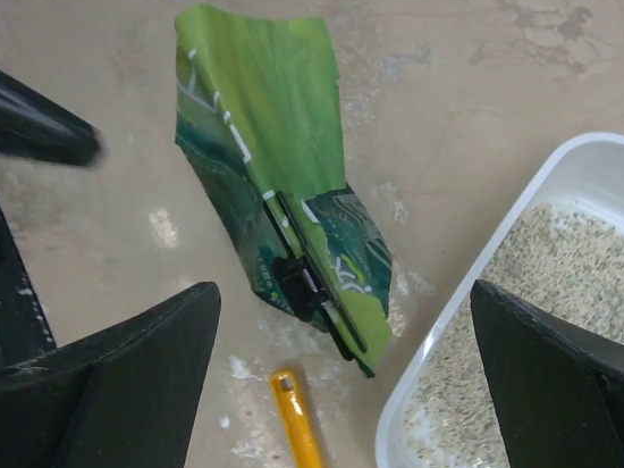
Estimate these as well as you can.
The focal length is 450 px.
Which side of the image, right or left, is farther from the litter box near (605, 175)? left
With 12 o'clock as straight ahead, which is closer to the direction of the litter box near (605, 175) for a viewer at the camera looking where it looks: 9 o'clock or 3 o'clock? 3 o'clock
